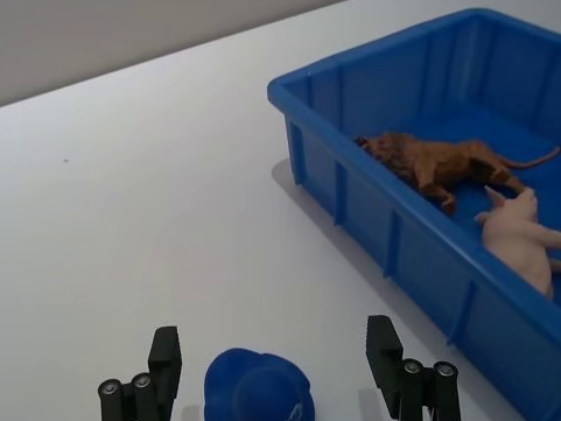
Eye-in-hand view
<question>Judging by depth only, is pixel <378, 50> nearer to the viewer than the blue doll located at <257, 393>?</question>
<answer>no</answer>
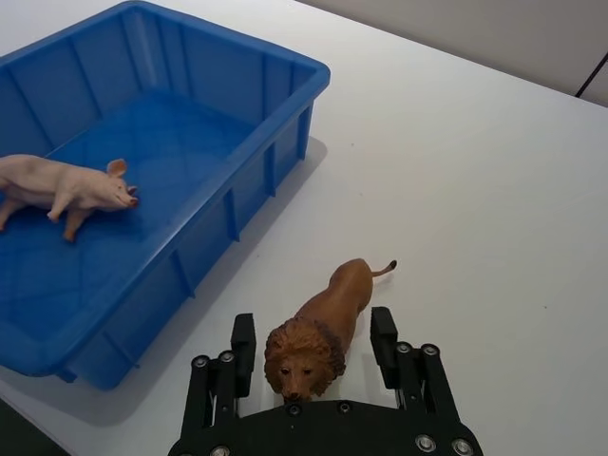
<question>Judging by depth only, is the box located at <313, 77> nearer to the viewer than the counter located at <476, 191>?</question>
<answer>yes</answer>
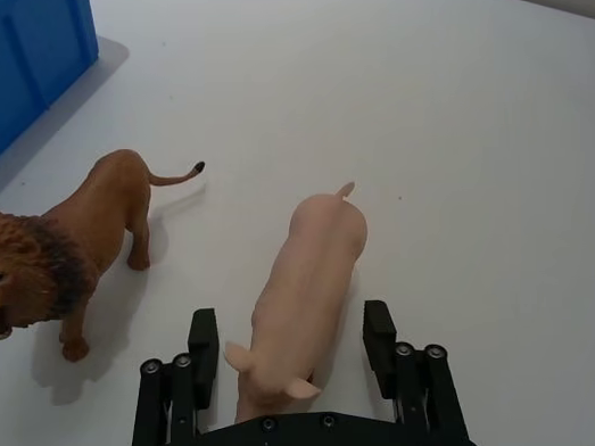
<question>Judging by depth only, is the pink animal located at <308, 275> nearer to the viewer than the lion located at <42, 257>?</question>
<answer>no</answer>
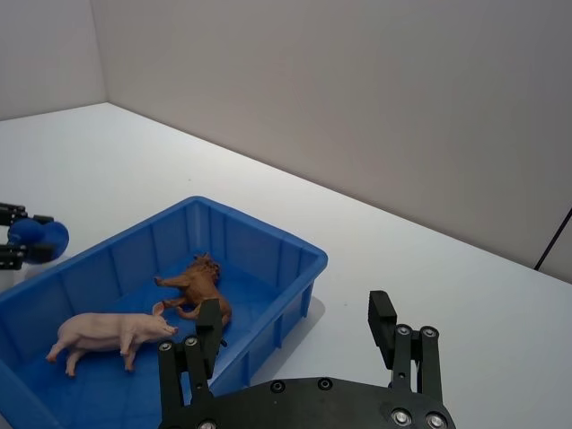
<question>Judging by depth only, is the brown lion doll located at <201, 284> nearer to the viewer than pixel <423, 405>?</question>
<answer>no</answer>
